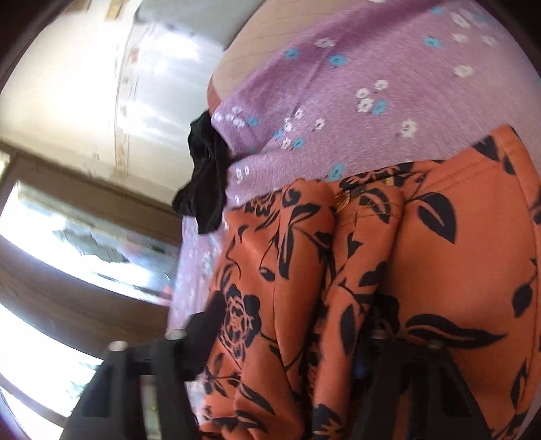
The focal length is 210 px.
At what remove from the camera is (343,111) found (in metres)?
0.22

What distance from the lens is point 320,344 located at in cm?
7.2

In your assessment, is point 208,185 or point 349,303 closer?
point 349,303

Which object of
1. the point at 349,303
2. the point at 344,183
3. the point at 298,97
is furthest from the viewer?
the point at 298,97

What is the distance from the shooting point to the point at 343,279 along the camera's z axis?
0.08 metres

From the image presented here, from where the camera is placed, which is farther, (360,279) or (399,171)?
(399,171)

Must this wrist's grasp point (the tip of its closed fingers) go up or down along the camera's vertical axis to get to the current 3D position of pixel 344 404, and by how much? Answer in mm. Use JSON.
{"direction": "down", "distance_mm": 25}

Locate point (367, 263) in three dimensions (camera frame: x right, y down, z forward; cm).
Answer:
(3.5, 1.0, 7.4)

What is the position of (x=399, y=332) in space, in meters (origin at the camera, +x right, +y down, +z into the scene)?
(0.059, 0.044, 0.078)

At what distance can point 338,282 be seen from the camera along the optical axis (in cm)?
7.7

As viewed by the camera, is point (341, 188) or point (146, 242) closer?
point (341, 188)

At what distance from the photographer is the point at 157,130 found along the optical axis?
1.22 m

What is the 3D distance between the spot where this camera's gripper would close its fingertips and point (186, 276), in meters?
0.57

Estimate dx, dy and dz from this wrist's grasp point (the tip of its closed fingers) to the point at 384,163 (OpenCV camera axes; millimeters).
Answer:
(93, -100, 23)

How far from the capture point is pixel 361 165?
17.4 centimetres

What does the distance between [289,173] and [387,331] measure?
0.807 ft

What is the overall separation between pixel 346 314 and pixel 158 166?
1.20 m

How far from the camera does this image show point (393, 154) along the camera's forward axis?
0.476 ft

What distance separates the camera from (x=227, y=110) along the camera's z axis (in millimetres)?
361

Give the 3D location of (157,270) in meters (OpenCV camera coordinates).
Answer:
(-0.667, 0.184, 1.039)

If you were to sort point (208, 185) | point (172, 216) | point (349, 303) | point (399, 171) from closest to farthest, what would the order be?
point (349, 303) → point (399, 171) → point (208, 185) → point (172, 216)

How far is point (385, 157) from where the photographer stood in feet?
0.50

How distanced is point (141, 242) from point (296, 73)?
1.14 m

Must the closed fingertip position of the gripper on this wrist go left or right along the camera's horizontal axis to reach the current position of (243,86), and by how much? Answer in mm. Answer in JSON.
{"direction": "left", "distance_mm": 57}

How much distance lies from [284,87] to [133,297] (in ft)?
3.78

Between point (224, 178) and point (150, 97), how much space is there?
1.51 m

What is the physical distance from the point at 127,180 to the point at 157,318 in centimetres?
84.1
